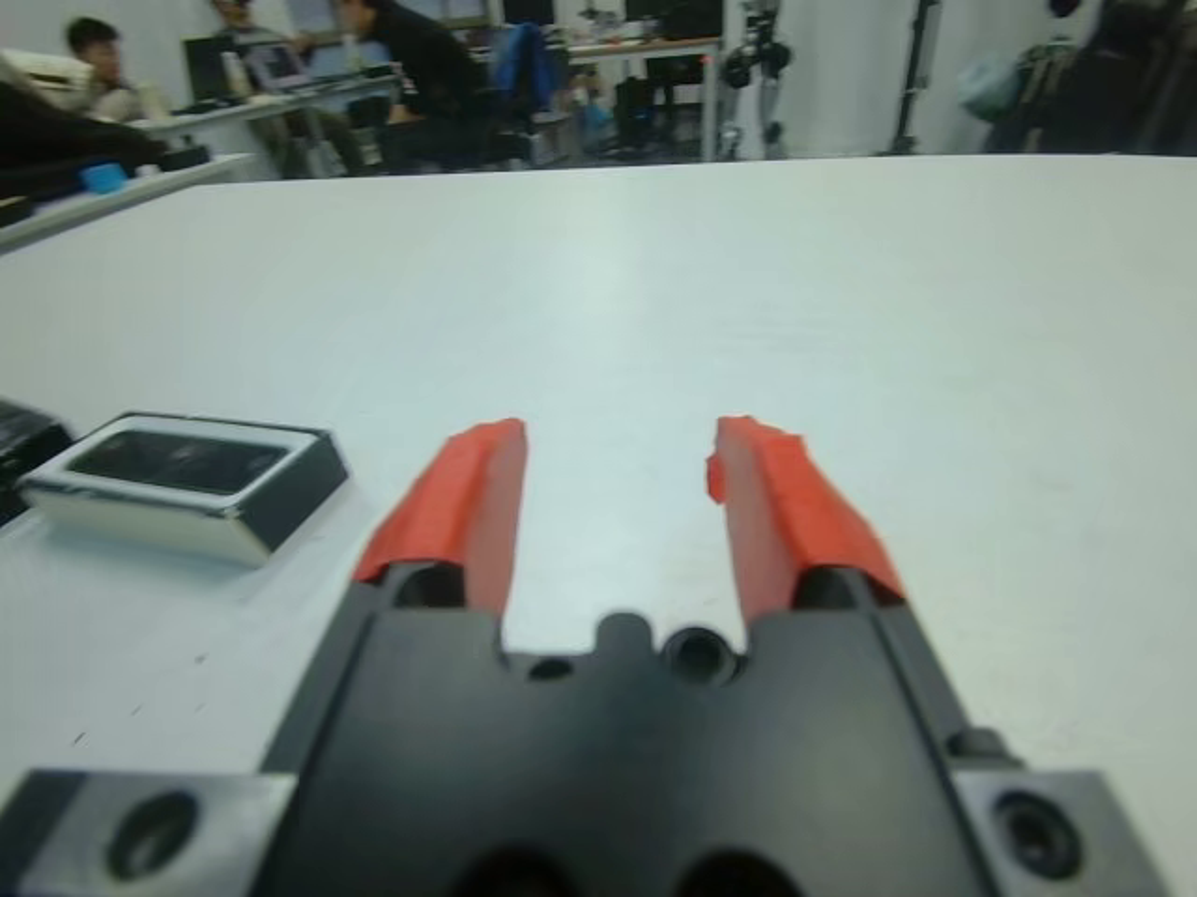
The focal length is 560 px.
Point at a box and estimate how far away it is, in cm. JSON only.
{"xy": [113, 512], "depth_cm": 18.6}
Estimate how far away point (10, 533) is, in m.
0.207
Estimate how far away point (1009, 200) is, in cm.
40.7
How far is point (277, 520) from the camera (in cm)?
18.4
